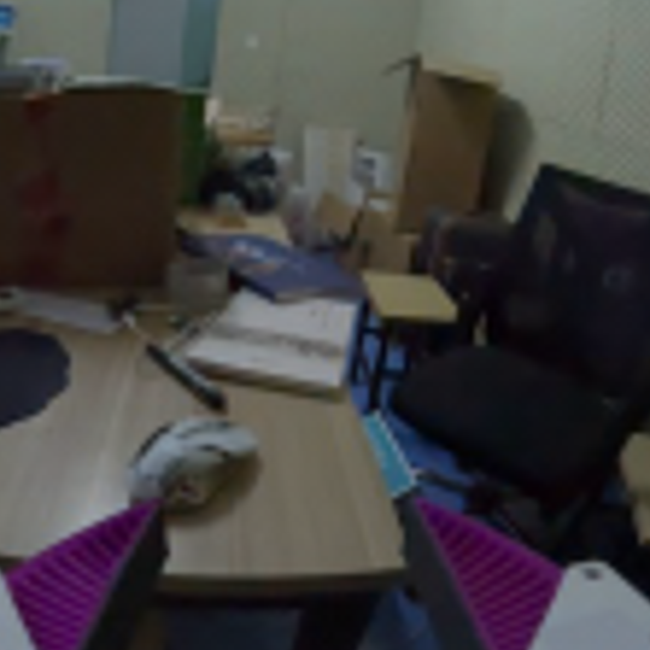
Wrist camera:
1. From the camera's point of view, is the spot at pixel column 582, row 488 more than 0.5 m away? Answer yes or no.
Yes.
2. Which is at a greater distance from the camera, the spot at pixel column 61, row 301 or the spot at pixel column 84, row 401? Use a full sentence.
Between the spot at pixel column 84, row 401 and the spot at pixel column 61, row 301, the one that lies farther from the camera is the spot at pixel column 61, row 301.
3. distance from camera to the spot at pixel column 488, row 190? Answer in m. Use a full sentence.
The distance between the lens and the spot at pixel column 488, row 190 is 2.432 m.
